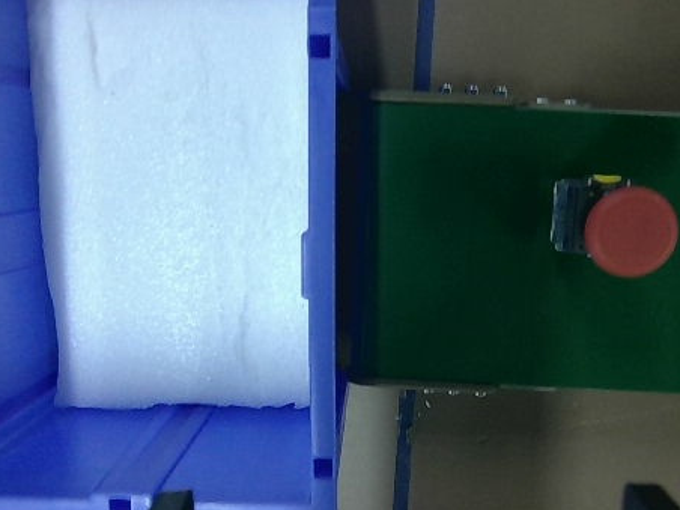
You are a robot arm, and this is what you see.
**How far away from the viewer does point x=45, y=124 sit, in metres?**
0.409 m.

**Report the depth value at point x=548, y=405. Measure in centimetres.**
45.1 cm.

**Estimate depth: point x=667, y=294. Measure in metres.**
0.363 m.

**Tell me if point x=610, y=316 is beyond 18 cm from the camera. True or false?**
True.

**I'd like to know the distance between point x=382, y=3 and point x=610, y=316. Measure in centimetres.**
22.6 cm.

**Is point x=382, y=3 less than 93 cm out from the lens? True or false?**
True.

